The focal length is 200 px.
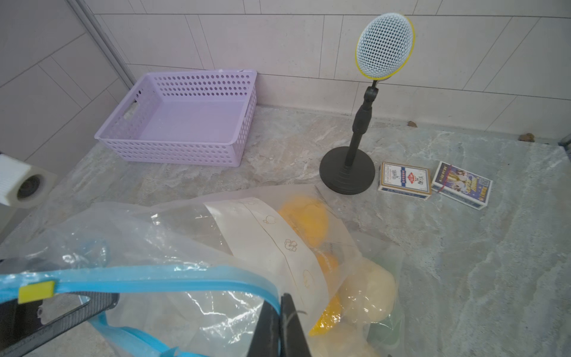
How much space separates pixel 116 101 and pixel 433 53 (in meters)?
0.90

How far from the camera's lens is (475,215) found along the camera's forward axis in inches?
14.59

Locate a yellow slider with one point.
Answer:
(36, 290)

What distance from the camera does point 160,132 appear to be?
0.58 metres

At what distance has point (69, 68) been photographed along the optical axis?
1.822 ft

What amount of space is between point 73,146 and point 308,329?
80.1cm

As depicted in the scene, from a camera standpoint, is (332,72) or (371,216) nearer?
(371,216)

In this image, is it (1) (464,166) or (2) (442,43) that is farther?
(1) (464,166)

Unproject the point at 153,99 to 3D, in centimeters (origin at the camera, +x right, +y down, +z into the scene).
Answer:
(-37.4, -25.3, 60.6)

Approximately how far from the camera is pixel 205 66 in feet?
1.83

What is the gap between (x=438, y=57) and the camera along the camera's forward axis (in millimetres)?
401

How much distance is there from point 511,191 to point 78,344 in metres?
0.82

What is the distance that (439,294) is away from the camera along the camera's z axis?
31.2 cm

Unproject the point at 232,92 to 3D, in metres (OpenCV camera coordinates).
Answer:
(-0.128, -0.263, 0.581)

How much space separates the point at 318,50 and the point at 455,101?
33.0 centimetres

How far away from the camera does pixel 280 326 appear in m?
0.07

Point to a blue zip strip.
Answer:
(161, 278)

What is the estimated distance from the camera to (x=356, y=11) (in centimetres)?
37.9

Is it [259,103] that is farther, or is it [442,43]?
[259,103]
